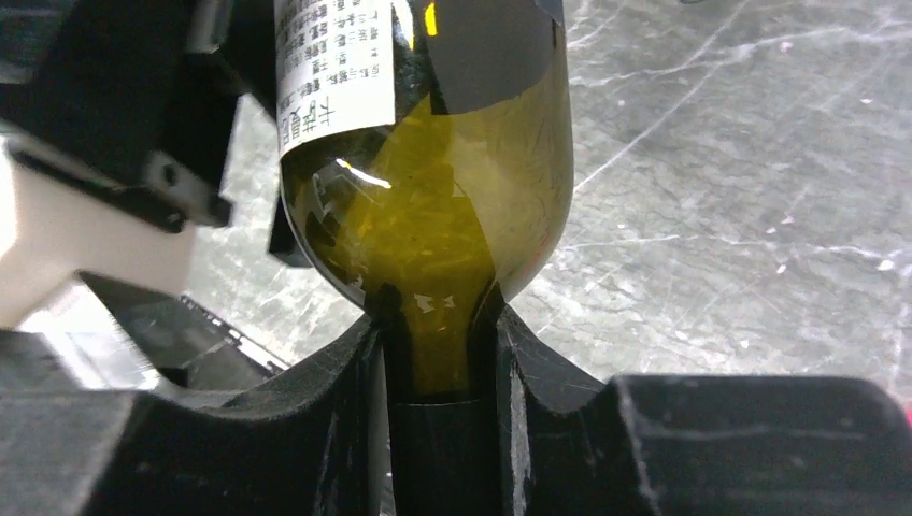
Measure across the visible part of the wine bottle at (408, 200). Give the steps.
True size ≈ 6.7 cm
Edges: (284, 202), (570, 198)
Size in pixels = √((570 - 284)² + (202 - 198)²) = 286 px
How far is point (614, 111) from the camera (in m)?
0.404
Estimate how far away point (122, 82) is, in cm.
10.0
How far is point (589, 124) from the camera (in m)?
0.406
